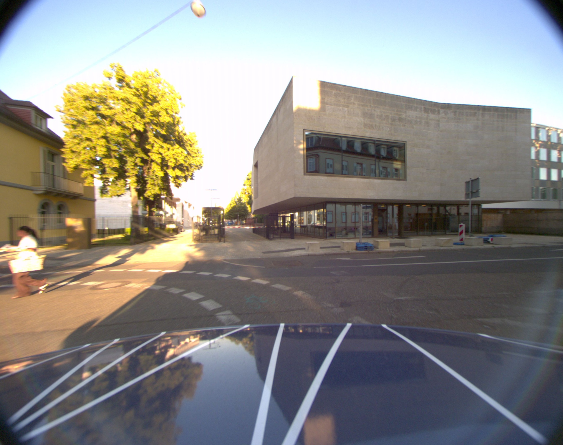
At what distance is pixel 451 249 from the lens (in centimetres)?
1129

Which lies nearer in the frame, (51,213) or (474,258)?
(474,258)

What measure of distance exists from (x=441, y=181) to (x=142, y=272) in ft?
64.9

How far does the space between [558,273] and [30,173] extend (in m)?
27.2

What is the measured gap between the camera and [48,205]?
14881 mm

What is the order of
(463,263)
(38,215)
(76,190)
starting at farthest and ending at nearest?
(76,190) > (38,215) > (463,263)

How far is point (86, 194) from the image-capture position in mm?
18929

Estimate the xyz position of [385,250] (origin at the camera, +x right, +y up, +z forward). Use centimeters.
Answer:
(562, -139, 1077)

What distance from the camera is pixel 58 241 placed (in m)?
15.5

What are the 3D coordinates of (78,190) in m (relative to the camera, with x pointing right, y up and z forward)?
(-18.39, 3.11, 17.86)

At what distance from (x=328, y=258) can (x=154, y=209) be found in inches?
790

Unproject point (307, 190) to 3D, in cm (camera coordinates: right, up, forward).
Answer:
(158, 213, 1234)

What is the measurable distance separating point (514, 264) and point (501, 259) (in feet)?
3.71

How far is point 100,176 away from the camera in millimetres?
14959

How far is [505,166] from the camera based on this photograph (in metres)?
16.0

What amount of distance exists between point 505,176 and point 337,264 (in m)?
18.4

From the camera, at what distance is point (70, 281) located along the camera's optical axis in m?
6.05

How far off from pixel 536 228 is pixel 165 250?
31.4m

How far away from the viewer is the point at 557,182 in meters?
33.7

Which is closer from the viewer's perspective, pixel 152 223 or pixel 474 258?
pixel 474 258

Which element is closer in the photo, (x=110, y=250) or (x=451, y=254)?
(x=451, y=254)

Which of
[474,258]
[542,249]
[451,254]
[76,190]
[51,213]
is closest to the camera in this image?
[474,258]

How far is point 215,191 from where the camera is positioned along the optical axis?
19.4 m
